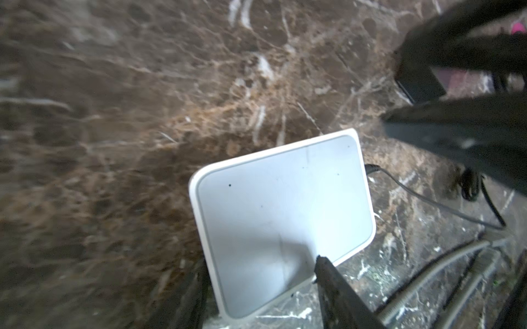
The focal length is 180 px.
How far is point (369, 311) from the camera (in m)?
0.061
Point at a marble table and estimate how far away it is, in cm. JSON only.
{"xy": [114, 142], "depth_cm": 8.6}
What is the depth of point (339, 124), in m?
0.140
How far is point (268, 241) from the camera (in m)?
0.089
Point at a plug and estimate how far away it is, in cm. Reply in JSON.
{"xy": [372, 169], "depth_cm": 15.2}
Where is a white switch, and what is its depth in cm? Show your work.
Position in the image: (282, 217)
Edges: (269, 149), (304, 285)
Size in the image = sqrt((304 - 269)^2 + (285 - 149)^2) = 140 px
True size ≈ 6.8 cm
Distance from the camera = focal length * true size / size in the image = 180 * 6.8 / 140 = 8.7 cm
